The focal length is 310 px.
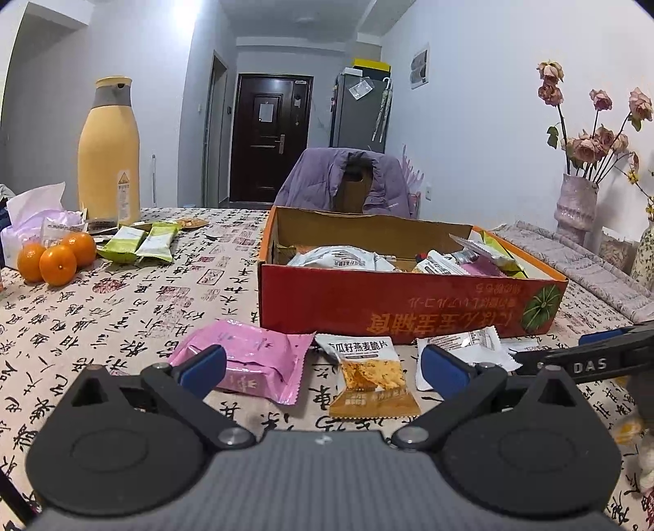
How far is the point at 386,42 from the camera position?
283.3 centimetres

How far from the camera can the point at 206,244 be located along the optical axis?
45.3cm

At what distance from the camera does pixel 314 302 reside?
0.23 meters

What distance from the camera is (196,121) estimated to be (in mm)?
2704

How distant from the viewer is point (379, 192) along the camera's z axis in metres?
1.26

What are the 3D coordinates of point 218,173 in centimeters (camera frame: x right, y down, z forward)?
(-148.6, -138.2, 393.6)

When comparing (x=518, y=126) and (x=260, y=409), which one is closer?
(x=260, y=409)

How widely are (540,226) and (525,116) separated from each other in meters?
0.49

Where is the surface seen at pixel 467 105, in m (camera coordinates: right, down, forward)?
(0.821, -0.959, 1.430)

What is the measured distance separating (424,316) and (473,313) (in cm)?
5.2

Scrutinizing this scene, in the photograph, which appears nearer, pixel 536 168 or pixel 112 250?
pixel 112 250

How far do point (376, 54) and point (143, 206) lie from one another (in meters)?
3.21

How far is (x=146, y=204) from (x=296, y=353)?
2884 millimetres

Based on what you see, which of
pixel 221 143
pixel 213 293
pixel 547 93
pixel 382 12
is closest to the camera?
pixel 213 293

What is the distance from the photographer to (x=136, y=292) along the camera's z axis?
0.958 ft

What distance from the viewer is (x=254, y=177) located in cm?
455.9

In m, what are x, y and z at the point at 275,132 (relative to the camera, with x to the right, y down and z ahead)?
(-0.762, -2.164, 4.349)

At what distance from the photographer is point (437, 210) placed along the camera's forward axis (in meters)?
1.86

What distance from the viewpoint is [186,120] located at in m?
2.40

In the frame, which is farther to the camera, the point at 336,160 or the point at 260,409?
the point at 336,160

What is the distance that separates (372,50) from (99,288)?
402.9 cm

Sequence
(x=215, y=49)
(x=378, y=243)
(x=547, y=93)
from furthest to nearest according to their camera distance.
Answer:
(x=215, y=49)
(x=547, y=93)
(x=378, y=243)

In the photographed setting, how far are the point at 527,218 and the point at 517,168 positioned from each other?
23.9cm
